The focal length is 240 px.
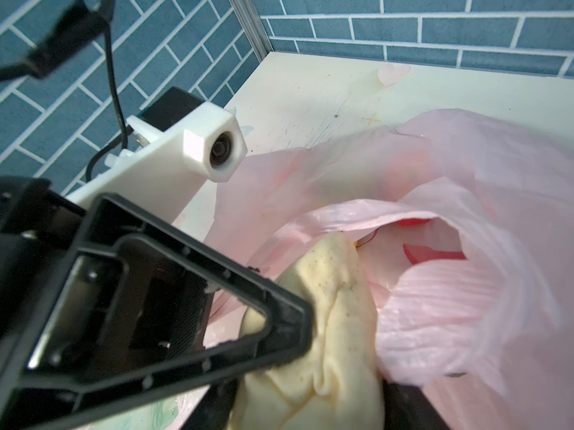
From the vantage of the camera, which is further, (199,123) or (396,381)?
(199,123)

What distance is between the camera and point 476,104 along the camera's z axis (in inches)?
11.95

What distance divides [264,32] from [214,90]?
0.582 feet

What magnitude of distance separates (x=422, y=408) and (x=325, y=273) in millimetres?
43

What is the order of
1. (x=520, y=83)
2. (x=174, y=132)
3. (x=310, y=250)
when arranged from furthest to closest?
(x=520, y=83) > (x=174, y=132) > (x=310, y=250)

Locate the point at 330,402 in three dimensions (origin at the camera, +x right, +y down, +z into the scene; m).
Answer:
(0.012, 0.049, 0.065)

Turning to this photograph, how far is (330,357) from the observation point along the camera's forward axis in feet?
0.225

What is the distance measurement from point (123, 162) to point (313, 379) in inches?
4.36

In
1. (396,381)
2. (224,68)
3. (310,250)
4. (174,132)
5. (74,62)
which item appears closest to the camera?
(396,381)

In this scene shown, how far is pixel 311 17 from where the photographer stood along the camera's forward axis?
48.3 centimetres

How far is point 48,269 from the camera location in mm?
75

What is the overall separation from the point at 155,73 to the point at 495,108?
56.9 cm

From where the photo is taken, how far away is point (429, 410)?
0.192 feet

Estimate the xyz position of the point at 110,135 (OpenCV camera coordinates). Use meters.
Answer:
(-0.322, -0.136, 0.483)

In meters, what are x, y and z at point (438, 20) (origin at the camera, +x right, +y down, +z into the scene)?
(0.222, -0.265, 0.344)

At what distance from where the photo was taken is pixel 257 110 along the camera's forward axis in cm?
50.1

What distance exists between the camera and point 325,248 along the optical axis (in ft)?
0.291

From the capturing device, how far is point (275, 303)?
0.252 feet

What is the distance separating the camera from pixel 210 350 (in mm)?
73

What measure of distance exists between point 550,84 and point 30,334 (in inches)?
18.80

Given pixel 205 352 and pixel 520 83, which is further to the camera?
pixel 520 83

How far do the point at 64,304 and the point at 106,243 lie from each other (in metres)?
0.018
